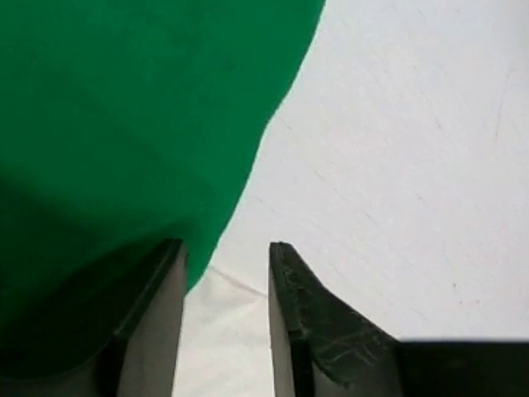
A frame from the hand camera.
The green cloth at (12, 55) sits 73 millimeters from the gripper's fingertips.
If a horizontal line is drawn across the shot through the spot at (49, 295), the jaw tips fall above it.
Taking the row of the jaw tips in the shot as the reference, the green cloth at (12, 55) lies above it.
